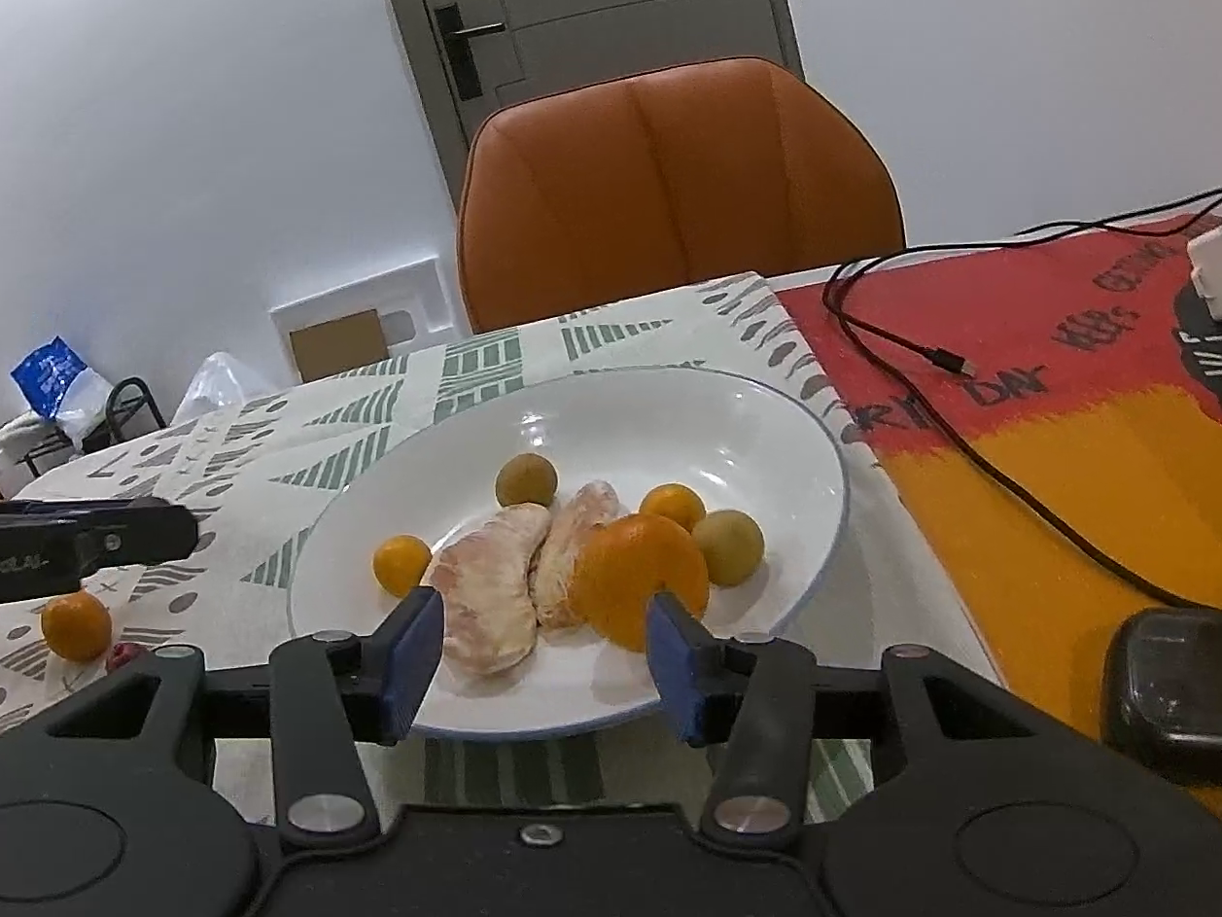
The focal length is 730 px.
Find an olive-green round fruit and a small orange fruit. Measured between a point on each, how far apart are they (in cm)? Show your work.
Olive-green round fruit: at (727, 537), depth ~ 23.3 cm
Small orange fruit: at (642, 554), depth ~ 21.8 cm
Difference in the image plane ~ 3.1 cm
Depth difference = 23.3 - 21.8 = 1.5 cm
Straight-line distance = sqrt(difference in the image plane**2 + depth difference**2) = sqrt(3.1**2 + 1.5**2) = 3.4 cm
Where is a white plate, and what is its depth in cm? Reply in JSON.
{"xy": [727, 436], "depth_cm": 28.9}
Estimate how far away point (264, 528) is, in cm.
36.2
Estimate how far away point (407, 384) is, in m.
0.497
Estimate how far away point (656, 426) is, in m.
0.314
